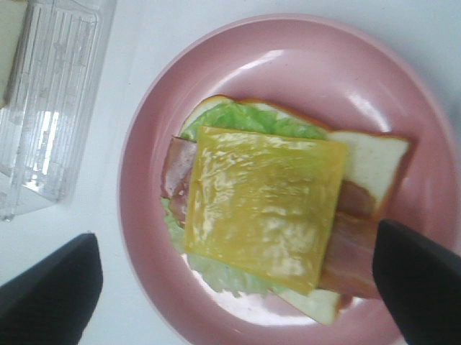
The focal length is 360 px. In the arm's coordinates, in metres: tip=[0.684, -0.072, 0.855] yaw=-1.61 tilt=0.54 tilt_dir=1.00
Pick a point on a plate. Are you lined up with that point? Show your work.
Plate: at (310, 65)
Where the gripper would land: (296, 205)
Gap right in the picture: about -0.004 m
Gap up in the picture: about 0.078 m
Picture right, in the arm's axes = (cos(yaw), sin(yaw)) = (cos(-1.61), sin(-1.61)) = (-0.039, -0.999)
Picture up, in the arm's axes = (-sin(yaw), cos(yaw)) = (0.999, -0.039)
Move = gap right * picture right + gap up * picture up = -0.004 * (-0.039, -0.999) + 0.078 * (0.999, -0.039) = (0.078, 0.001) m
Target = tip + move = (0.684, -0.072) + (0.078, 0.001) = (0.762, -0.071) m
Length of the move = sqrt(0.078^2 + 0.001^2) = 0.078 m
Lined up (within 0.02 m)? 0.078 >= 0.02, so no
